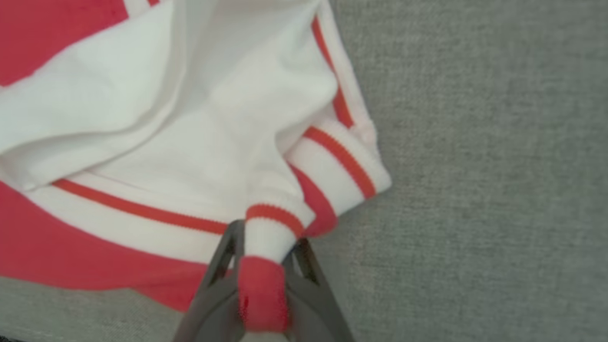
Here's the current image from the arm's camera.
Looking through the camera, the garment at (65,215) is about eleven centimetres away.
In camera coordinates, the spot at (235,145) has a depth of ten centimetres.
The distance from the garment at (65,215) to the spot at (313,287) is nine centimetres.
As far as I can tell, the spot at (494,117) is eleven centimetres from the camera.
In camera coordinates, the spot at (391,72) has a depth of eleven centimetres.
Between the spot at (313,287) and the spot at (375,205), the one that lies farther from the camera is the spot at (375,205).
The camera sees the spot at (377,47) at a depth of eleven centimetres.
The distance from the camera to the spot at (112,99) is ten centimetres.
